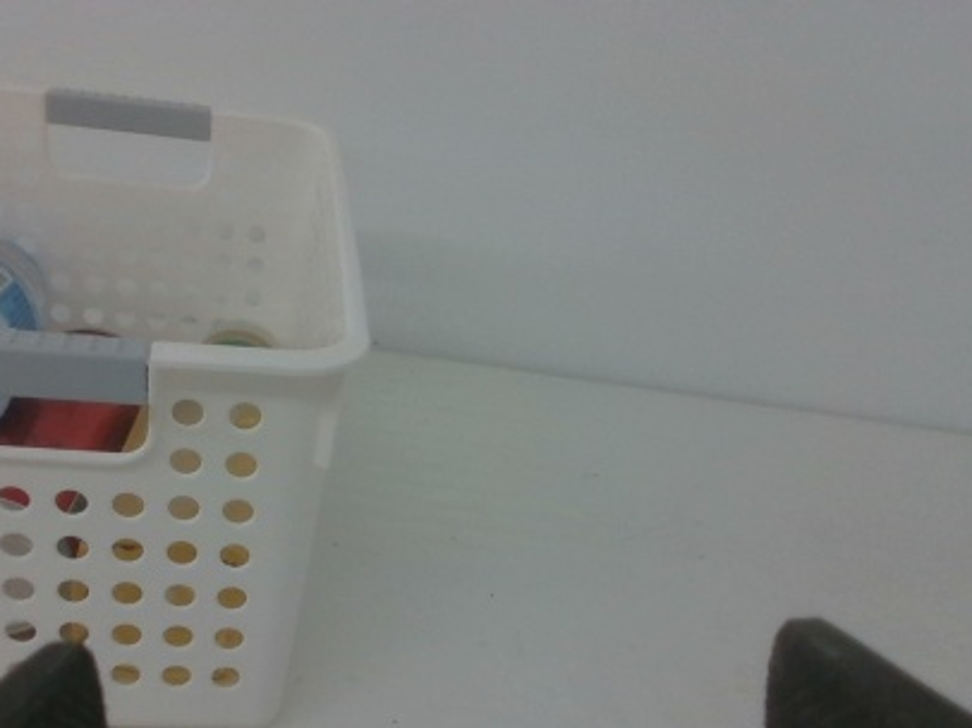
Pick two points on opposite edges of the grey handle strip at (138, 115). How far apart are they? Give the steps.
Physical size: about 7.2 cm
Opposite edges: (45, 105), (209, 124)
Apparent size = sqrt((209 - 45)^2 + (124 - 105)^2) = 165 px
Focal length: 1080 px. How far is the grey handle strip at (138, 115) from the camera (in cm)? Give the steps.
Depth = focal length * physical size / apparent size = 1080 * 7.2 / 165 = 47.1 cm
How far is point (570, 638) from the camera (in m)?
0.427
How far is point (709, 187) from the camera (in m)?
0.585
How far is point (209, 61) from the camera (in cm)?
57.3
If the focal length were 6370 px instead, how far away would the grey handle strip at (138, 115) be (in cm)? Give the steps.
Depth = focal length * physical size / apparent size = 6370 * 7.2 / 165 = 278.0 cm
